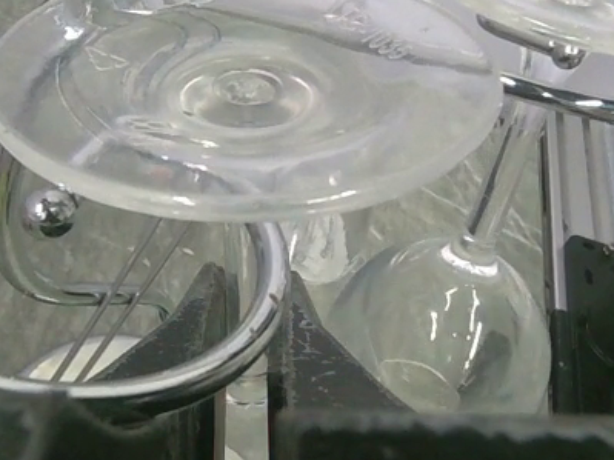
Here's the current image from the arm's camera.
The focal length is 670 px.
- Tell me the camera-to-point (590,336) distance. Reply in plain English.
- Its depth is about 50.4cm.
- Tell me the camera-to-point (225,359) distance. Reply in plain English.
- Its depth is about 9.4cm.
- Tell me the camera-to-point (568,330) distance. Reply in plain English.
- Its depth is about 51.3cm.
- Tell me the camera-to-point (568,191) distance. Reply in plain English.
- Its depth is about 62.9cm.
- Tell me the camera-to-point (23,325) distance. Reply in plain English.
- Its depth is about 42.3cm.
